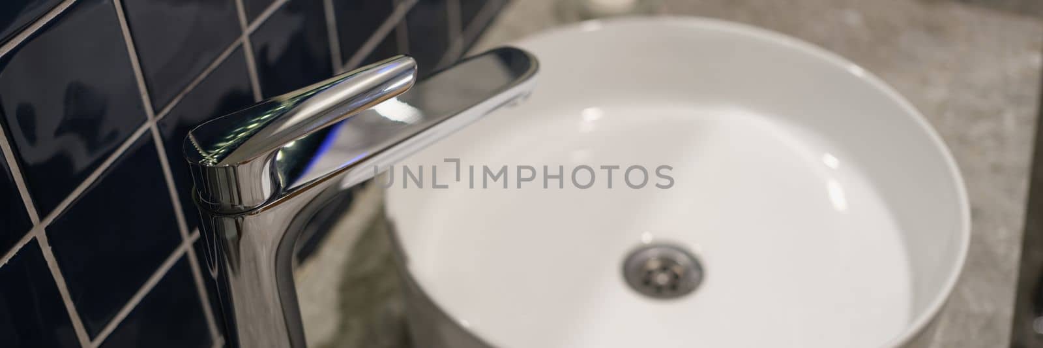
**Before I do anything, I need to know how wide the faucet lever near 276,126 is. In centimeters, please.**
4.3cm wide.

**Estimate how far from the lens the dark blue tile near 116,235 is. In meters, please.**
Roughly 0.821m.

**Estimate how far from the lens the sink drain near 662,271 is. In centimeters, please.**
103.2cm or so.

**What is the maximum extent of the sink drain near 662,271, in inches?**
I'd say 2.4in.

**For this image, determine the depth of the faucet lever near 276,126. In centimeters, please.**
Roughly 68.2cm from the viewpoint.

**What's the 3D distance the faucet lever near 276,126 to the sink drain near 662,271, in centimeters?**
Around 42.9cm, point to point.

